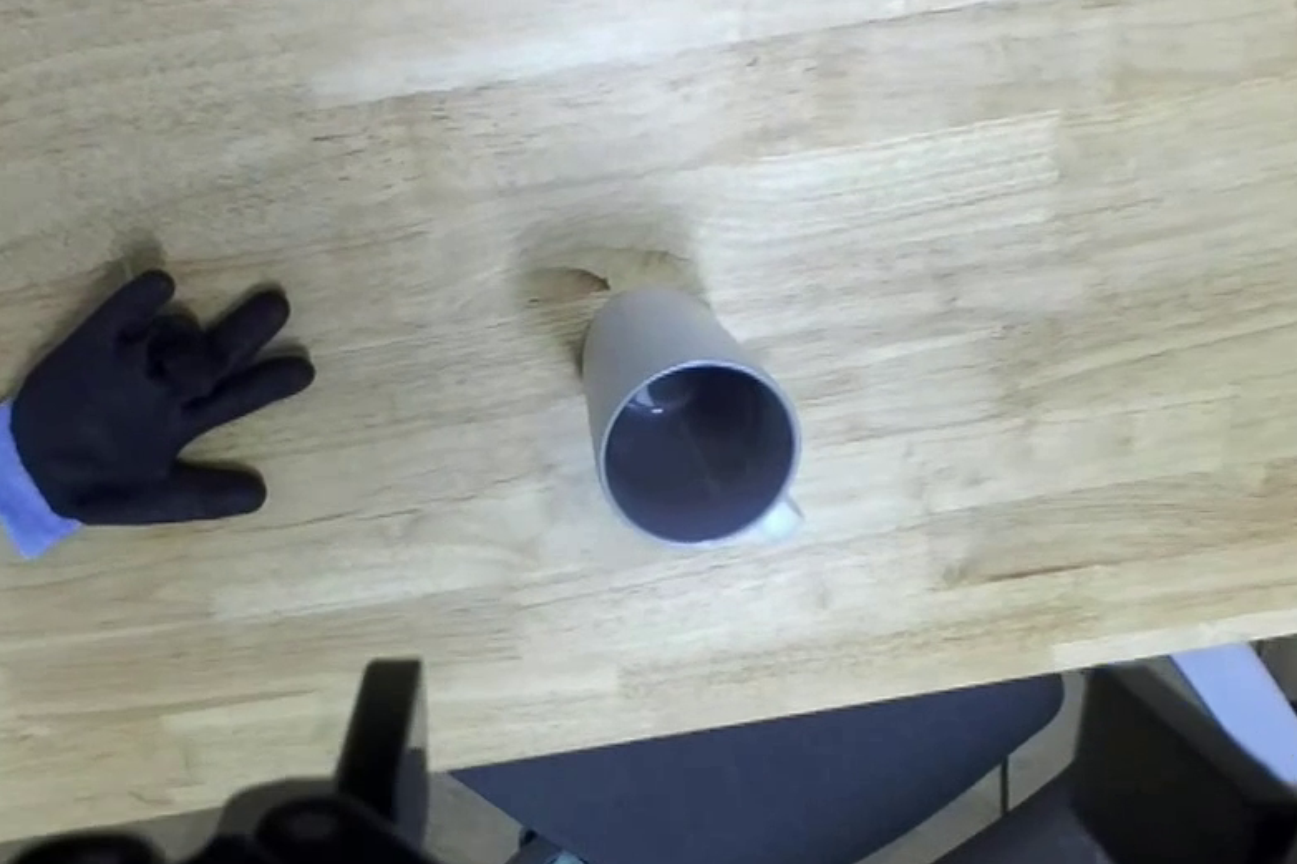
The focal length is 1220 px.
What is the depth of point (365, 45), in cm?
53.3
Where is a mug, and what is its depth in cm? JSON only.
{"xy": [697, 441], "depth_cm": 58.5}
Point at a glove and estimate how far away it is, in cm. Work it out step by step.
Position in the image: (63, 458)
Opposite edges: (70, 336), (227, 515)
Span in the image = sqrt((227 - 70)^2 + (515 - 336)^2) = 238 px
Real span: about 11.4 cm
Depth = focal length * real span / span in the image = 1220 * 11.4 / 238 = 58.4 cm
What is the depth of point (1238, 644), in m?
0.726
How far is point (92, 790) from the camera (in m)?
0.714
